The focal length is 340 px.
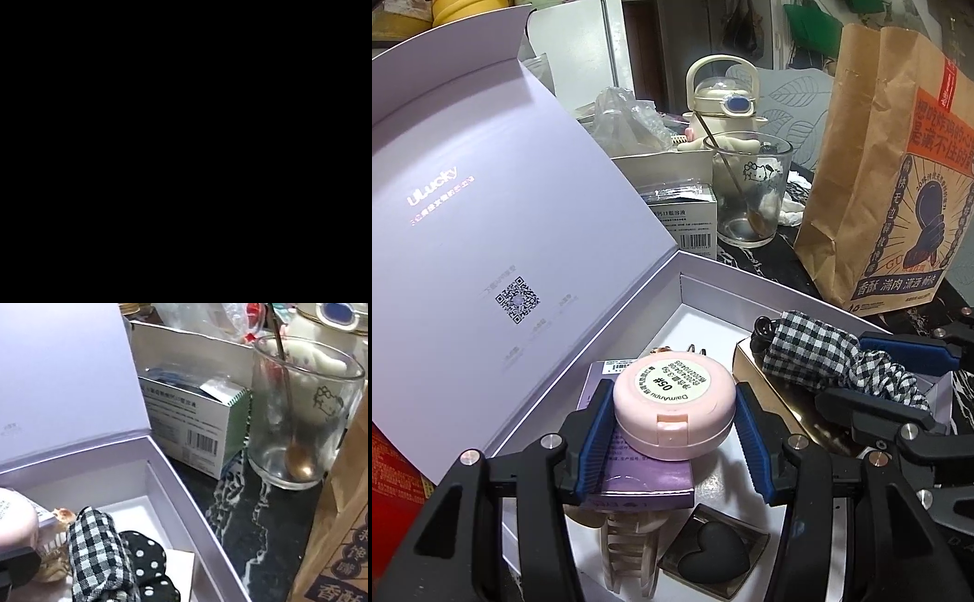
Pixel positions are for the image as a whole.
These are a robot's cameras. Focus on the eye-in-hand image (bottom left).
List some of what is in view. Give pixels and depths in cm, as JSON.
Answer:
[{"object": "open lilac cardboard gift box", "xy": [225, 569], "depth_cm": 15.0}]

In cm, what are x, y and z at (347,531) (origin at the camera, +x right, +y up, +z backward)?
(7.3, -3.1, -13.4)

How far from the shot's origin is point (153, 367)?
0.285 m

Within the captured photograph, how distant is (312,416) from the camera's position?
237 millimetres

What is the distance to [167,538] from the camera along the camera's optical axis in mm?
224

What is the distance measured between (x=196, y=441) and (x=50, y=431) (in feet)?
0.382

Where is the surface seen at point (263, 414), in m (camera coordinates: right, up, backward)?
(0.063, 0.032, -0.263)

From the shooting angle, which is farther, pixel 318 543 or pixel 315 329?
pixel 315 329

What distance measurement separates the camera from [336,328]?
275 millimetres

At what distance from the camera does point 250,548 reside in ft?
0.746

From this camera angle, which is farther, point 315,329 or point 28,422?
point 315,329

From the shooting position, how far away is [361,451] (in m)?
0.164

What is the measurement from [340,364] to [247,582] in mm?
204

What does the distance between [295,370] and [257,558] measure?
13.1 centimetres

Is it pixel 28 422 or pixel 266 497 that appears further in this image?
pixel 266 497

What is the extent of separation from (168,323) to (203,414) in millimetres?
114

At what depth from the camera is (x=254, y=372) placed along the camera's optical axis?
25.0cm

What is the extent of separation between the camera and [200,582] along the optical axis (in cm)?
17.7
